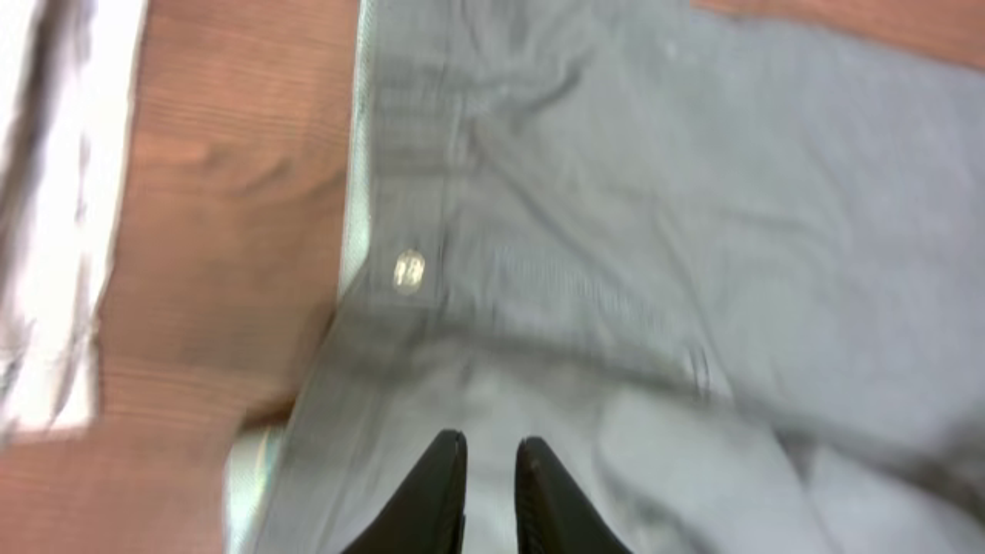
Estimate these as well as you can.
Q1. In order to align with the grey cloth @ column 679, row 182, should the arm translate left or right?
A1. right

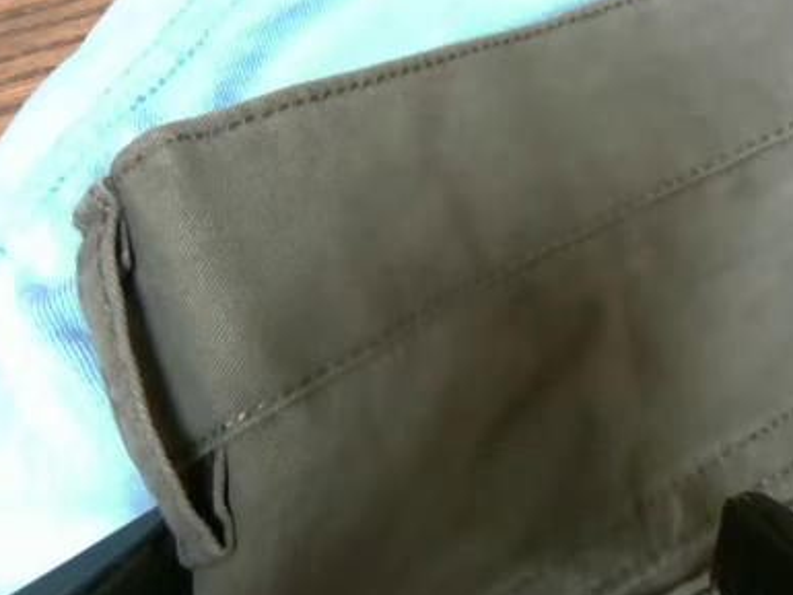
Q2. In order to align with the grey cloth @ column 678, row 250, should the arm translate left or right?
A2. right

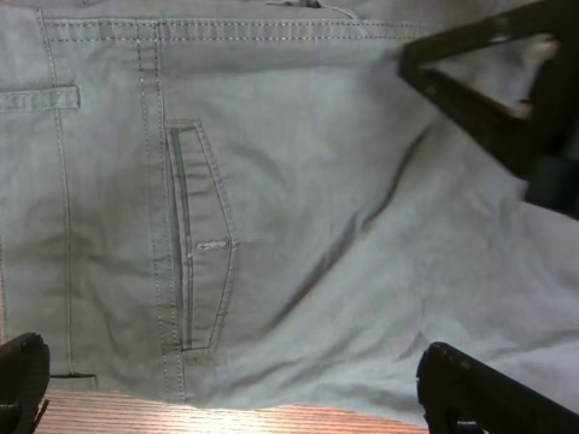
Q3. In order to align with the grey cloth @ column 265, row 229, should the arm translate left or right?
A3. right

